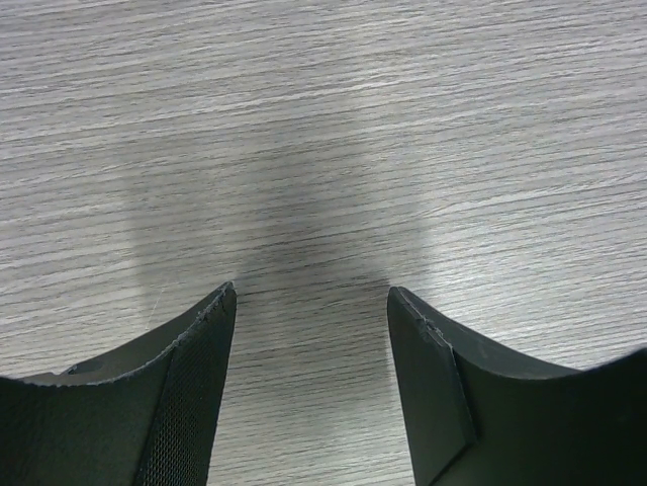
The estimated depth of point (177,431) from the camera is 8.5 centimetres.
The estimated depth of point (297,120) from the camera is 15.2 centimetres.
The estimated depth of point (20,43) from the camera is 14.6 centimetres.
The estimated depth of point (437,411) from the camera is 9.3 centimetres.
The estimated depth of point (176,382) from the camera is 8.4 centimetres.
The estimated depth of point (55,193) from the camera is 14.8 centimetres.
